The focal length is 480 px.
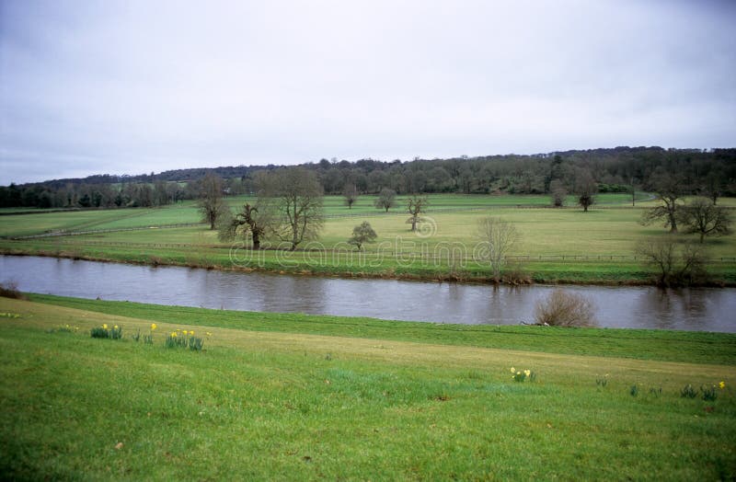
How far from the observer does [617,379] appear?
47.5ft

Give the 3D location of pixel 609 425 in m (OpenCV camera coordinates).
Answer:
(4.56, 3.48, 9.13)

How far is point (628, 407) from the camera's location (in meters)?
10.5

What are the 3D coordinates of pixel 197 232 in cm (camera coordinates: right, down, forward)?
(-2795, -143, 7925)

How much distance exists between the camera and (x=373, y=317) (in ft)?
104

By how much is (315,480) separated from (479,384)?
6.48 m

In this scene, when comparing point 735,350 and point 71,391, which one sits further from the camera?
point 735,350

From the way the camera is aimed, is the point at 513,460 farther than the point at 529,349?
No

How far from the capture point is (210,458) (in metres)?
7.28

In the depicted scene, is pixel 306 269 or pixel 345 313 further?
pixel 306 269

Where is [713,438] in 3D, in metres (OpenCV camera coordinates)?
(6.09, 3.48, 8.53)

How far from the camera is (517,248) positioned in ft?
186

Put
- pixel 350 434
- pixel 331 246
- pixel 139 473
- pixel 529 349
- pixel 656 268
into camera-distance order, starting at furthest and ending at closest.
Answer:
pixel 331 246 > pixel 656 268 > pixel 529 349 > pixel 350 434 > pixel 139 473

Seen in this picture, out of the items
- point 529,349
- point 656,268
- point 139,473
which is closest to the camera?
point 139,473

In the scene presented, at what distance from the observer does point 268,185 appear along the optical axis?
63.4 metres

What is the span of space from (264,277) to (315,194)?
54.1ft

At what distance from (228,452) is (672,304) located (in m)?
38.7

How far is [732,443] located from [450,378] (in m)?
6.14

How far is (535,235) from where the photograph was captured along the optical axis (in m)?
68.9

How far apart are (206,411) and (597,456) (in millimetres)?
6682

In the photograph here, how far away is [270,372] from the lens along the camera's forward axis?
451 inches

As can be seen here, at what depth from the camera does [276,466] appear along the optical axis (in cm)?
721

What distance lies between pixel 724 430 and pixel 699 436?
767mm
